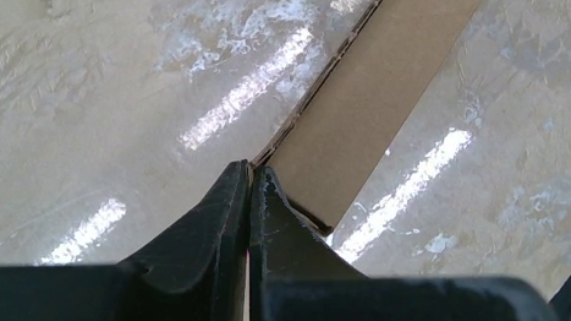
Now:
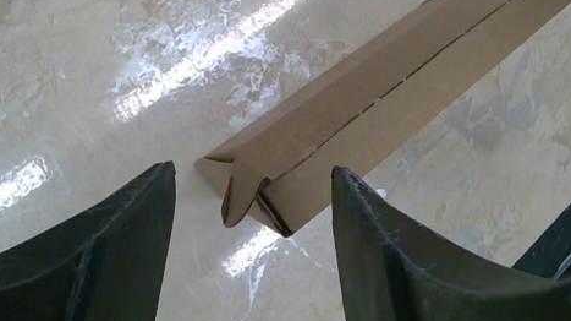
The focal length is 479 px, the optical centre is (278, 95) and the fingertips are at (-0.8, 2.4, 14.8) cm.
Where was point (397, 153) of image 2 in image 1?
[463, 102]
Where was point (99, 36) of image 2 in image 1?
[138, 17]
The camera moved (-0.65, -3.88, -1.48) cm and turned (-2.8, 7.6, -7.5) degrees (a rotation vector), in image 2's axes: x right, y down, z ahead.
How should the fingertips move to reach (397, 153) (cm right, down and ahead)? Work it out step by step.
Same point in image 1: (463, 102)
Lens distortion: small
Corrected for the turn = (463, 102) rotated by (2.8, -7.6, 7.5) degrees = (392, 98)
Shift in y = 98 - 153 = -55 px
Pixels from centre = 98 - 95 = 3 px
Depth = (focal length * move down - pixels from centre * move ahead) / shift = (479 * (-3.88) - 3 * (-1.48)) / (-55) = (-1858.52 - (-4.44)) / (-55) = -1854.08 / (-55) = 33.7 cm
Right of the camera = (x - centre x) * depth / focal length = (397 - 278) * 33.7 / 479 = 8.4 cm
Down from the camera = (y - centre y) * depth / focal length = (153 - 95) * 33.7 / 479 = 4.1 cm
Offset = (right, down, depth) - fingertips = (8.4, 4.1, 33.7) - (-0.8, 2.4, 14.8) = (9.2, 1.7, 18.9) cm
Between the fingers? no
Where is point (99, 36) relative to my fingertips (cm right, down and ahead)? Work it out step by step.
Same point in image 1: (138, 17)
Lens distortion: small
Corrected for the turn = (138, 17) rotated by (2.8, -7.6, 7.5) degrees = (78, -35)
Shift in y = -35 - 36 = -71 px
Pixels from centre = -35 - 95 = -130 px
Depth = (focal length * move down - pixels from centre * move ahead) / shift = (479 * (-3.88) - (-130) * (-1.48)) / (-71) = (-1858.52 - 192.4) / (-71) = -2050.92 / (-71) = 28.9 cm
Right of the camera = (x - centre x) * depth / focal length = (99 - 278) * 28.9 / 479 = -10.8 cm
Down from the camera = (y - centre y) * depth / focal length = (36 - 95) * 28.9 / 479 = -3.6 cm
Offset = (right, down, depth) - fingertips = (-10.8, -3.6, 28.9) - (-0.8, 2.4, 14.8) = (-10.0, -6.0, 14.1) cm
Between the fingers? no
